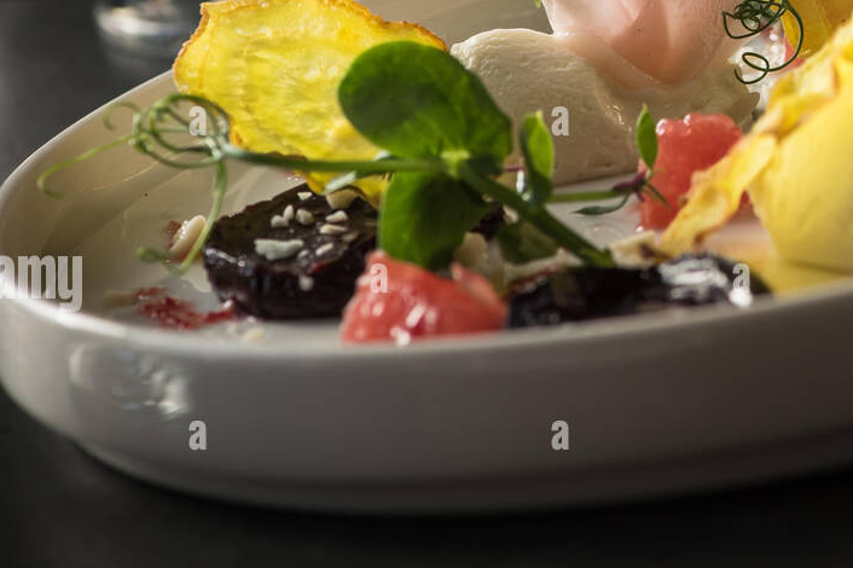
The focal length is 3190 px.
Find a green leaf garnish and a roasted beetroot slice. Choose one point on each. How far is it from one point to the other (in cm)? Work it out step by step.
Green leaf garnish: at (423, 104), depth ≈ 39.8 cm
Roasted beetroot slice: at (628, 293), depth ≈ 36.9 cm
Difference in the image plane ≈ 3.4 cm
Depth difference = 39.8 − 36.9 = 2.9 cm
Total distance = √(difference in the image plane² + depth difference²) = √(3.4² + 2.9²) = 4.5 cm
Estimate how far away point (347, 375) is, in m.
0.35
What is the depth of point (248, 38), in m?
0.42
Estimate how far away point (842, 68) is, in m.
0.39
